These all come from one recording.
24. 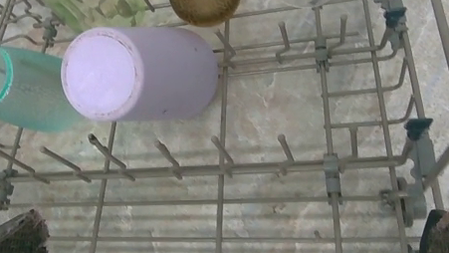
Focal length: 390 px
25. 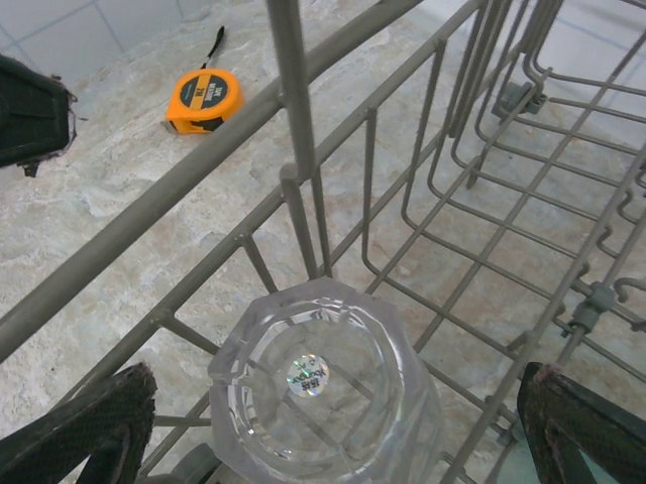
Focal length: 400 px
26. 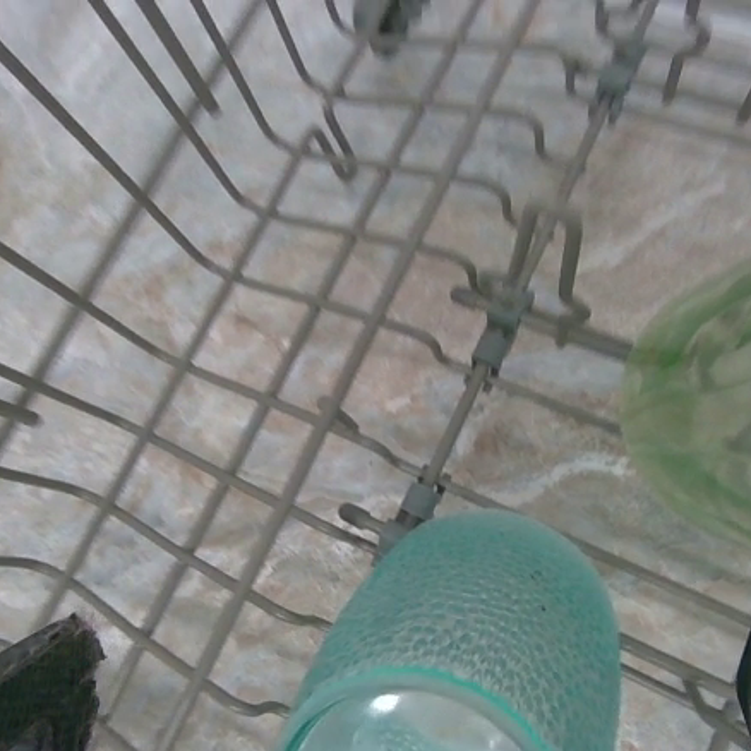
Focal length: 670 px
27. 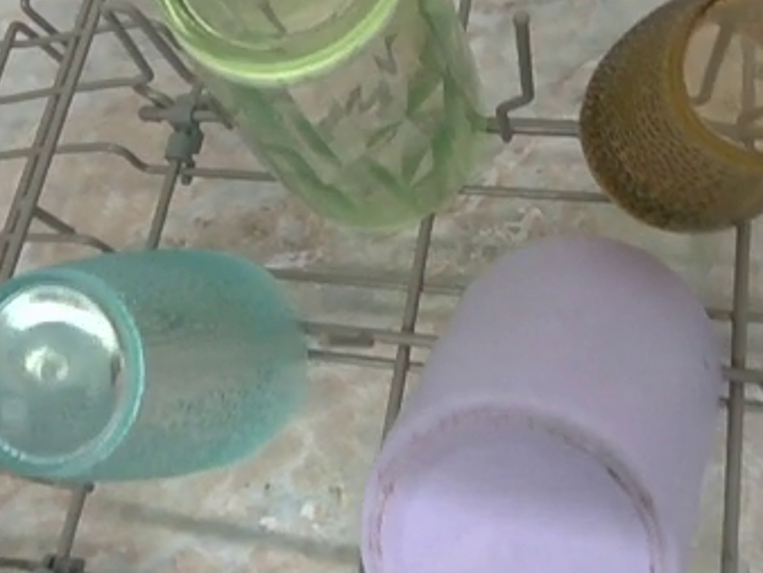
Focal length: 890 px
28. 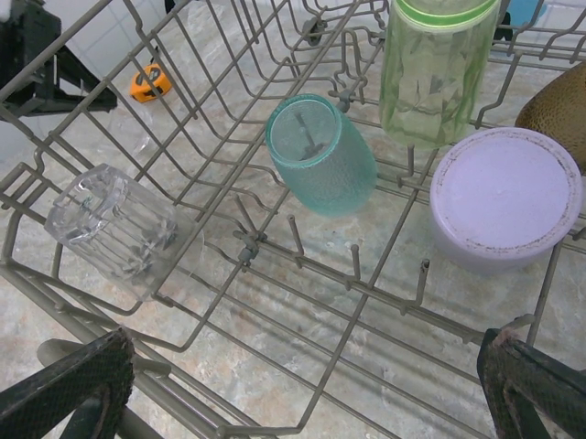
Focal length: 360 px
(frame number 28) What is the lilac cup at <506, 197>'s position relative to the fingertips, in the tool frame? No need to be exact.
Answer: Move 4 in right, 1 in up and 3 in forward.
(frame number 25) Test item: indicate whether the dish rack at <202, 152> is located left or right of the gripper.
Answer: Left, that's it.
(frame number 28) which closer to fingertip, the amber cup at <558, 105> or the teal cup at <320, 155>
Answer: It would be the teal cup.
